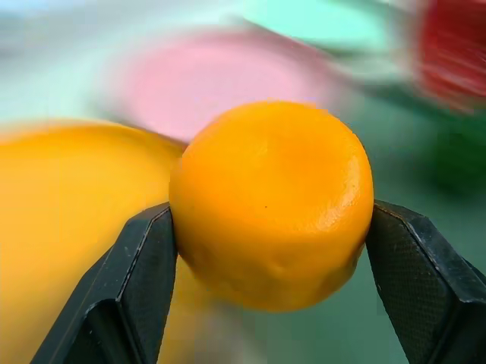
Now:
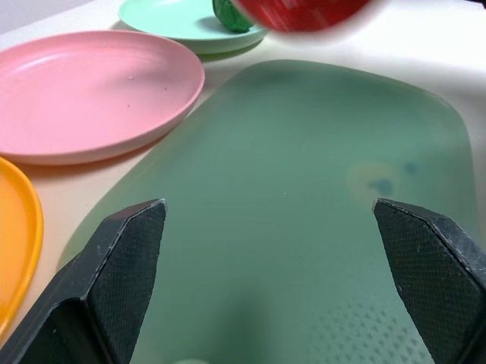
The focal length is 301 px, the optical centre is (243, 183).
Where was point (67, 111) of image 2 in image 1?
[183, 97]
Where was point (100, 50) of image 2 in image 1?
[211, 41]
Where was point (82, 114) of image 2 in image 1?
[198, 103]
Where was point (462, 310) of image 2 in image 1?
on the gripper
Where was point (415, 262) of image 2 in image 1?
on the gripper
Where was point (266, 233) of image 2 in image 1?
hidden
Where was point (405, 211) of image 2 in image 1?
on the gripper
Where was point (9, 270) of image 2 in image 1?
hidden
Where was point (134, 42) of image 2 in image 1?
[245, 36]
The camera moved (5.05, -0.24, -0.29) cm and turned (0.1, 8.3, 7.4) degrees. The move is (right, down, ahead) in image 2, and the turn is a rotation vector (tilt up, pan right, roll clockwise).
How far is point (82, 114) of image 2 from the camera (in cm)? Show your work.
Same point in image 1: (198, 103)
Lens distortion: small
With the camera's turn undone = (198, 103) rotated by (-0.1, -8.3, -7.4) degrees = (142, 110)
Disparity in x = 142 − 82 = 60 px
Pixels from centre = 142 − 243 = -101 px
Depth = (focal length × move right − pixels from centre × move ahead) ÷ disparity = (301 × 5.05 − (-101) × (-0.29)) ÷ 60 = (1520.05 − 29.29) ÷ 60 = 1490.76 ÷ 60 = 24.8 cm
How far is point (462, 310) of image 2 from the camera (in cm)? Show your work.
Same point in image 1: it moves with the camera, so can't triangulate
Depth ≈ 6.0 cm
